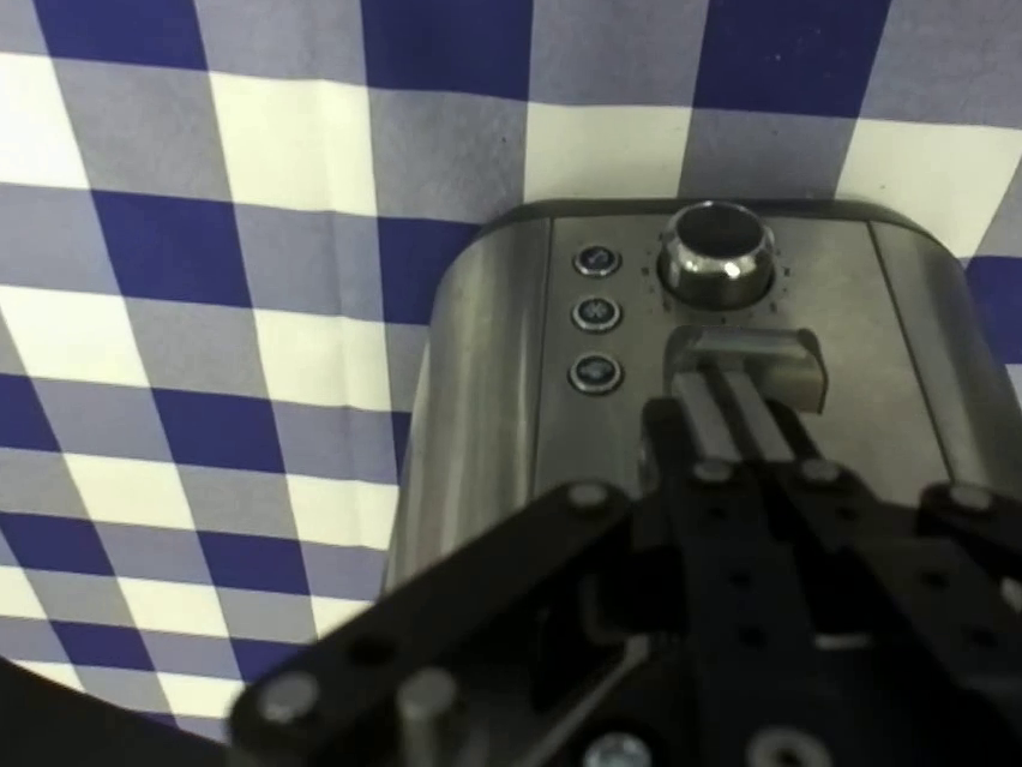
Does the round knob measure wider than 5 cm across? (Y/N)
N

